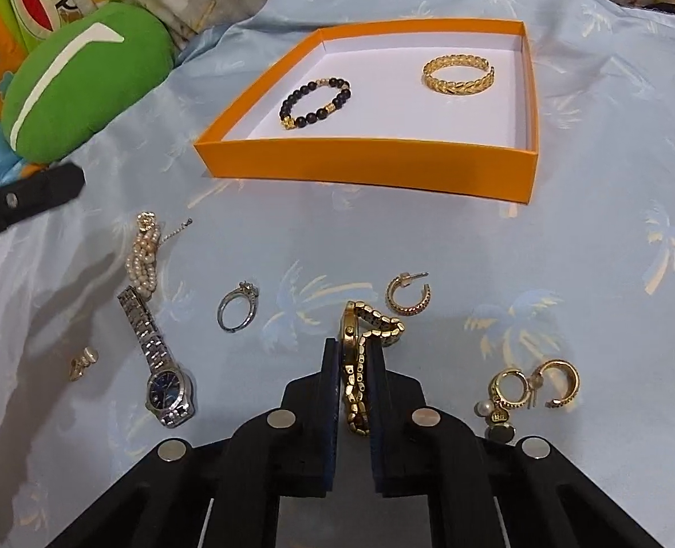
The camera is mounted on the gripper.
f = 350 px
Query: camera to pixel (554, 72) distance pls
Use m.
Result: 0.205 m
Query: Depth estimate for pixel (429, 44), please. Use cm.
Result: 27.1 cm
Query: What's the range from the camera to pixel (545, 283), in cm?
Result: 12.8 cm
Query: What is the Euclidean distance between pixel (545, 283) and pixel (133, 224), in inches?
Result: 10.4 in
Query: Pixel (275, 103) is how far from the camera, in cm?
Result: 27.3 cm
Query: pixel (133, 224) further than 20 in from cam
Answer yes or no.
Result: no
